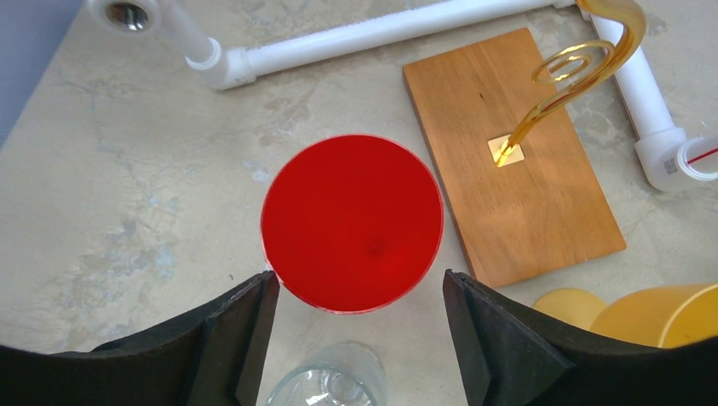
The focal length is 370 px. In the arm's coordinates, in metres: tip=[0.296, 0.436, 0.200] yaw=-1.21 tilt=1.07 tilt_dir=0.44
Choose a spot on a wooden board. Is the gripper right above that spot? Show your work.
Wooden board: at (534, 222)
Spot straight below the gripper: (392, 287)
Error right in the image ≈ 0.118 m
Error up in the image ≈ 0.050 m
Image right, in the arm's axes = (cos(yaw), sin(yaw)) = (cos(-1.21), sin(-1.21)) = (0.353, -0.936)
Image up, in the arm's axes = (-sin(yaw), cos(yaw)) = (0.936, 0.353)
Move = error right × image right + error up × image up = 0.118 × (0.353, -0.936) + 0.050 × (0.936, 0.353) = (0.088, -0.093) m
Goal = tip + move = (0.296, 0.436) + (0.088, -0.093) = (0.384, 0.343) m
Length of the move = √(0.088² + (-0.093)²) = 0.128 m
Lined up (within 0.02 m)? 0.128 ≥ 0.02, so no
